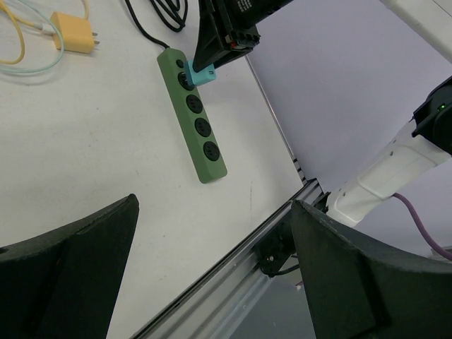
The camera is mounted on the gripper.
**Question:** how wide the green power strip at (191, 112) is (centimeters)?
**Answer:** Something like 5.1 centimetres.

**Question:** How far does the green power strip at (191, 112) lie from the point of view of this shot (centimeters)?
**Answer:** That's 47.8 centimetres.

**Question:** The yellow plug at (75, 31) — depth (centimeters)?
**Answer:** That's 36.8 centimetres.

**Question:** How far apart, point to point, are the green power strip at (191, 112) and the yellow plug at (75, 31) (centimeters)?
**Answer:** Somewhere around 20.0 centimetres.

